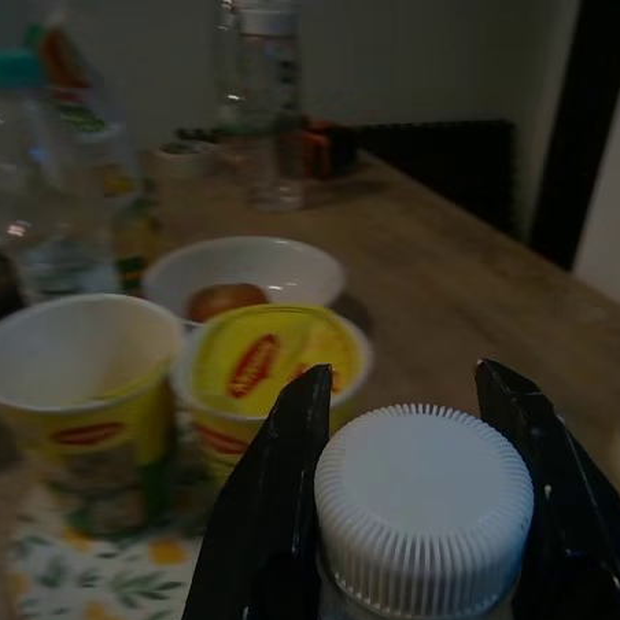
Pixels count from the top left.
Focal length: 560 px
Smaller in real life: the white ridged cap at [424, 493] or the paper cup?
The white ridged cap.
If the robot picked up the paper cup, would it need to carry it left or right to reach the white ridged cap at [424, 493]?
Right.
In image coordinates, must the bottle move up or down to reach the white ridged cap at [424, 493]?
Down.
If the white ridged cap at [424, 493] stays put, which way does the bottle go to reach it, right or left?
Right.
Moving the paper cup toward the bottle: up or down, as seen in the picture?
Up.
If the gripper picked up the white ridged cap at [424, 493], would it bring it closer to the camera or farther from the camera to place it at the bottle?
Farther.
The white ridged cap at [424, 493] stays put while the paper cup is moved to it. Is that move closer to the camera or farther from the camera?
Closer.
